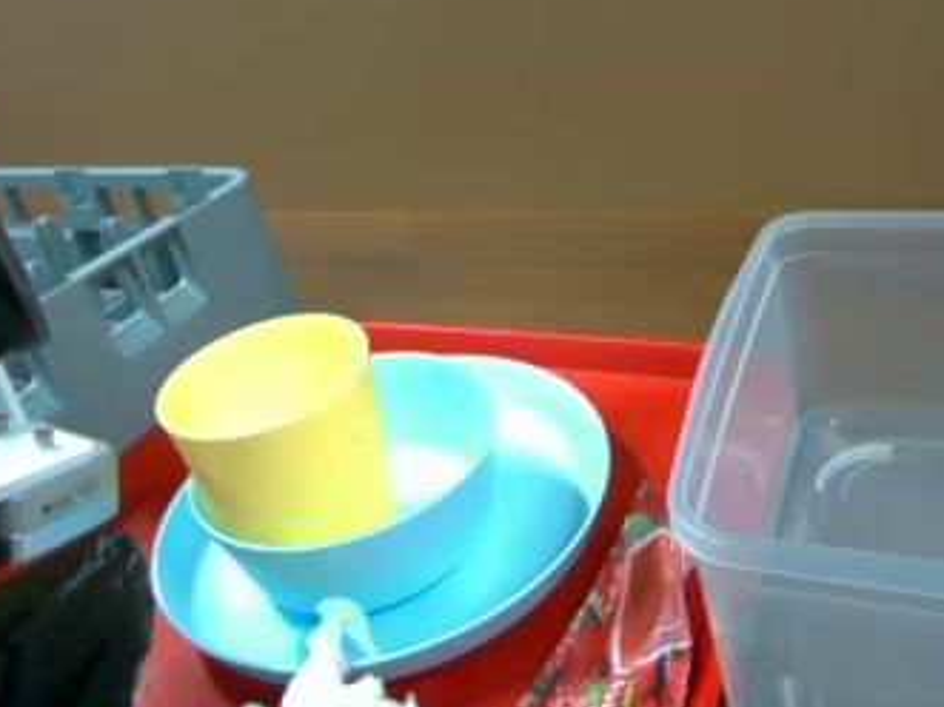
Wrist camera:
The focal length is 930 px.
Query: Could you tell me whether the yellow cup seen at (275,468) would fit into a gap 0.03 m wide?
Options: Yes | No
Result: No
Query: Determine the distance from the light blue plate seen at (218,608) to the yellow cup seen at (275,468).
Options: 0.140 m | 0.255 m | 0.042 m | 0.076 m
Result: 0.076 m
